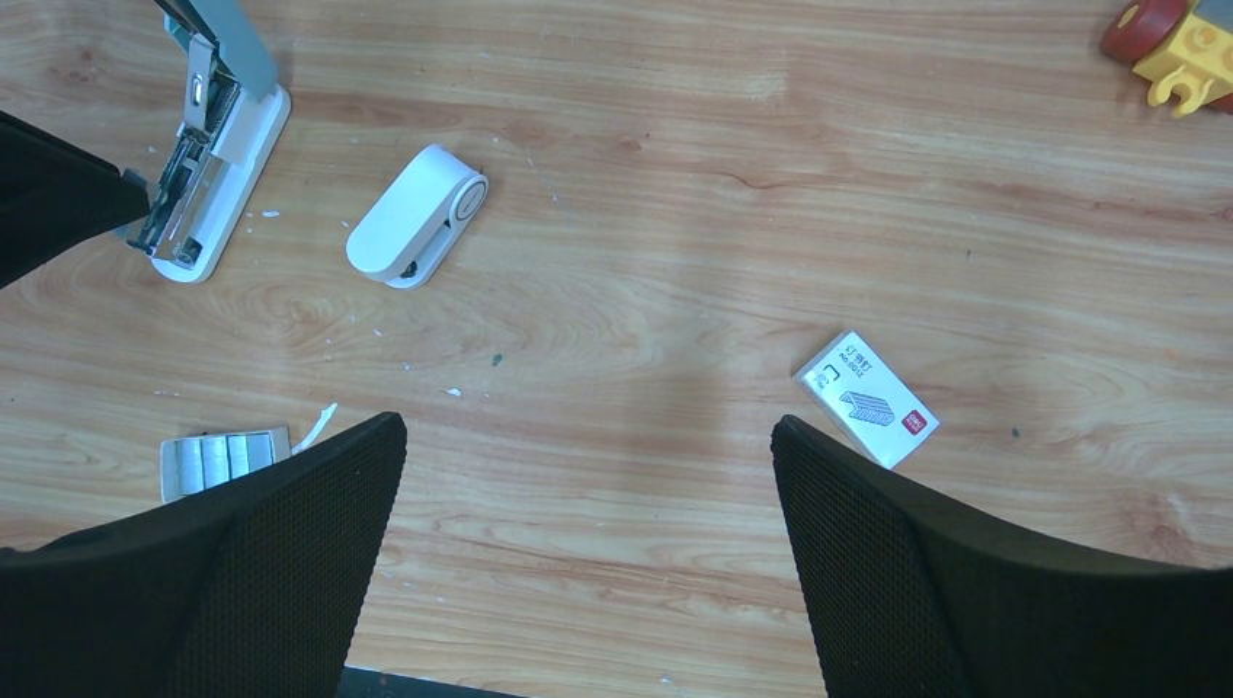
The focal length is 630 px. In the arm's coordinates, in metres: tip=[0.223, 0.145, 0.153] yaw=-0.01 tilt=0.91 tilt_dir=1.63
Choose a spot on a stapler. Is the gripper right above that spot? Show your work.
Stapler: pixel (211, 175)
Going straight down, the gripper lands at: (626, 401)
Gap right in the image ≈ -0.186 m
Gap up in the image ≈ 0.101 m
Image right, in the arm's axes = (cos(yaw), sin(yaw)) = (cos(-0.01), sin(-0.01)) = (1.000, -0.010)
Image up, in the arm's axes = (-sin(yaw), cos(yaw)) = (0.010, 1.000)
Move = gap right × image right + gap up × image up = -0.186 × (1.000, -0.010) + 0.101 × (0.010, 1.000) = (-0.185, 0.103) m
New position = tip + move = (0.223, 0.145) + (-0.185, 0.103) = (0.038, 0.248) m
Length of the move = √((-0.185)² + 0.103²) = 0.212 m
Lined up (within 0.02 m)? 0.212 ≥ 0.02, so no
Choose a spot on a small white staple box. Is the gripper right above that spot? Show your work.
Small white staple box: pixel (868, 397)
Going straight down, the gripper lands at: (626, 401)
Gap right in the image ≈ 0.104 m
Gap up in the image ≈ 0.003 m
Image right, in the arm's axes = (cos(yaw), sin(yaw)) = (cos(-0.01), sin(-0.01)) = (1.000, -0.010)
Image up, in the arm's axes = (-sin(yaw), cos(yaw)) = (0.010, 1.000)
Move = gap right × image right + gap up × image up = 0.104 × (1.000, -0.010) + 0.003 × (0.010, 1.000) = (0.104, 0.002) m
New position = tip + move = (0.223, 0.145) + (0.104, 0.002) = (0.327, 0.147) m
Length of the move = √(0.104² + 0.002²) = 0.104 m
Lined up (within 0.02 m)? 0.104 ≥ 0.02, so no
